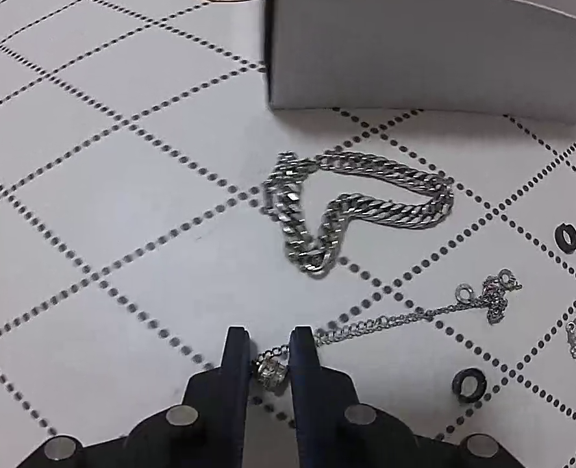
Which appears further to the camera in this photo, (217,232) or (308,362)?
(217,232)

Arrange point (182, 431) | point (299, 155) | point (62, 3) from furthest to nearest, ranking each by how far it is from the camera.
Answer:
point (62, 3), point (299, 155), point (182, 431)

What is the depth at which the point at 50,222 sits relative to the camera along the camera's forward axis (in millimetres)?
140

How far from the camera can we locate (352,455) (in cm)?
6.7

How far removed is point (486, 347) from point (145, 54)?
200 millimetres

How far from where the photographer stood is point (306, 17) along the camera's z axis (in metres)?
0.12

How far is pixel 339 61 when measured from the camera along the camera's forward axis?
13.9 centimetres

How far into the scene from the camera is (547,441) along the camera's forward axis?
0.12 m

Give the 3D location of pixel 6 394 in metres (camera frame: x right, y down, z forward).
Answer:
(-0.106, 0.062, 0.115)

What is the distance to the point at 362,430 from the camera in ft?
0.23

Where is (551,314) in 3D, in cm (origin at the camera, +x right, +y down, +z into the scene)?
(11.4, 3.4, 14.2)

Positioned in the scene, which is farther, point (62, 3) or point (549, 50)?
point (62, 3)

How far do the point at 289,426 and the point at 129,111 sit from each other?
0.469 ft

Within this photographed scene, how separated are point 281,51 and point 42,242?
0.12 meters

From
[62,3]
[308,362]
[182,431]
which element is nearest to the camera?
[182,431]

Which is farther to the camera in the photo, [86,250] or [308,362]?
[86,250]

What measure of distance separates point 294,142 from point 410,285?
0.07m

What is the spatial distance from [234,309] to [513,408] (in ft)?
0.38

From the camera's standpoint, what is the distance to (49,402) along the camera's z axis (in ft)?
0.38

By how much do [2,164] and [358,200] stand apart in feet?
0.52

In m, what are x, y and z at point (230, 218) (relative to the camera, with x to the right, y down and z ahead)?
(-0.021, -0.006, 0.146)

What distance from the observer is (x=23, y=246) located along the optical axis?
0.445 feet

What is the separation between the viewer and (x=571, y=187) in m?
0.17
